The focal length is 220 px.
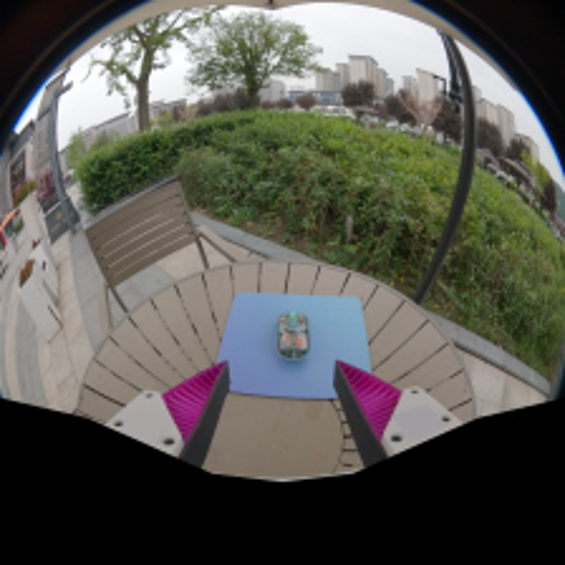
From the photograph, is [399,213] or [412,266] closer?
[399,213]

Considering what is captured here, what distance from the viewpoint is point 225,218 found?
2.23 meters

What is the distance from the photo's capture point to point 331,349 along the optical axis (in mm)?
363

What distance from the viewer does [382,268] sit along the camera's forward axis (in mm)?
1486

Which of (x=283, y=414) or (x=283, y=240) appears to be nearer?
(x=283, y=414)

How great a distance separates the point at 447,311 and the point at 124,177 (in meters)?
3.84

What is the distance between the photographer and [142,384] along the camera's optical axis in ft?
1.01

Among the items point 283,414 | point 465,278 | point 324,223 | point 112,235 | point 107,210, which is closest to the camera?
point 283,414

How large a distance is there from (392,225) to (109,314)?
1575 millimetres

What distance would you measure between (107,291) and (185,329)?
597mm

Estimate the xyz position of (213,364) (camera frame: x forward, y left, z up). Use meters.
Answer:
(0.351, 0.121, -0.143)

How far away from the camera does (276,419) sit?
0.28 metres

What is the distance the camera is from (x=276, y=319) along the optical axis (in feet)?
1.35

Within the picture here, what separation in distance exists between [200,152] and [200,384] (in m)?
2.67

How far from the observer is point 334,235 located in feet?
5.51

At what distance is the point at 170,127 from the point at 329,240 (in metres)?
2.93

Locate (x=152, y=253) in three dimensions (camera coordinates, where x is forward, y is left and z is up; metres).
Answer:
(0.816, 0.553, 0.120)

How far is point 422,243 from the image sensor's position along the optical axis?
48.26 inches

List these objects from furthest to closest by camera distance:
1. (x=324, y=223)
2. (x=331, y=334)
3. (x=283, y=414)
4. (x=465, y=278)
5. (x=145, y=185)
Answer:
(x=145, y=185)
(x=324, y=223)
(x=465, y=278)
(x=331, y=334)
(x=283, y=414)

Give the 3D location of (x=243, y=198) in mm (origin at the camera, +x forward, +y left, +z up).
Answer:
(2119, 402, 854)

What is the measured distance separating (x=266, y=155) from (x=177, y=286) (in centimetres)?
193.7

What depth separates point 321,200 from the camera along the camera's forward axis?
160.7cm

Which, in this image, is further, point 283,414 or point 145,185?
point 145,185
